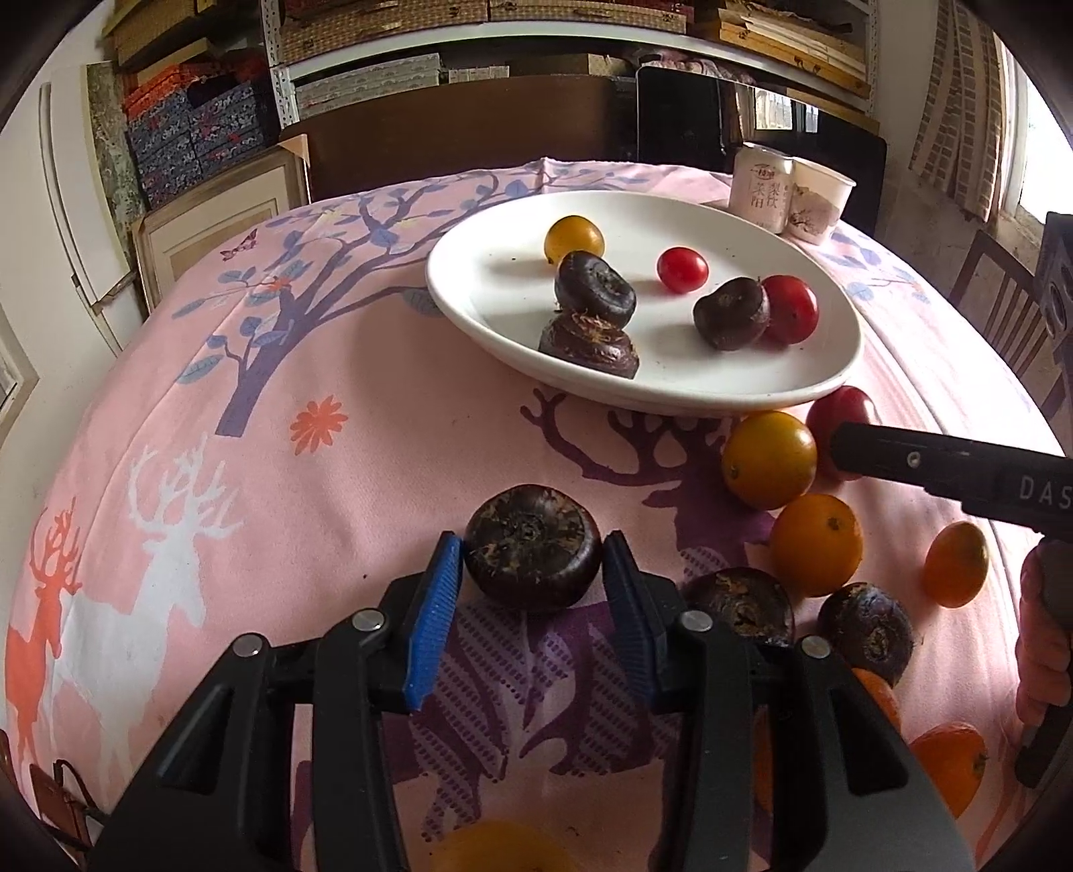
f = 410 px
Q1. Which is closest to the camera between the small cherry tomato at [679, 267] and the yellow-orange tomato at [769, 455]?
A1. yellow-orange tomato

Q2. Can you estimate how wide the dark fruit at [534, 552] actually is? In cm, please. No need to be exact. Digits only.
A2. 4

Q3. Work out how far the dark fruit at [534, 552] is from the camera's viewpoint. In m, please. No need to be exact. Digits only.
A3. 0.11

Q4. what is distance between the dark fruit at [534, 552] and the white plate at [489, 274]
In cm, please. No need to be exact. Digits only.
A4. 19

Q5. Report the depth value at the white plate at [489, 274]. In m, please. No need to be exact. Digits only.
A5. 0.24

